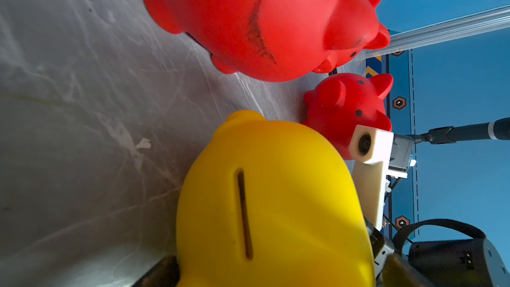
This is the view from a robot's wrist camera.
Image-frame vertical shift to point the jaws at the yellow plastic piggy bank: Up
